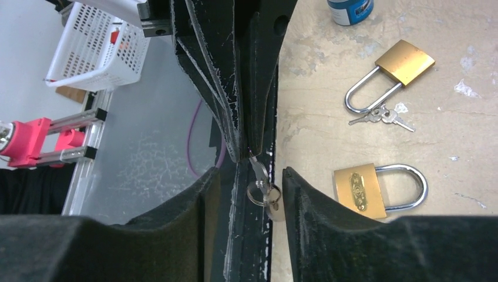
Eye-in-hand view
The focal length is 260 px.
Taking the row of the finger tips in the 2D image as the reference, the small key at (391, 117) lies above it.
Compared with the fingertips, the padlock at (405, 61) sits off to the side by 202 millimeters to the right.
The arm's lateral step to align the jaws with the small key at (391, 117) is 183 millimeters to the right.
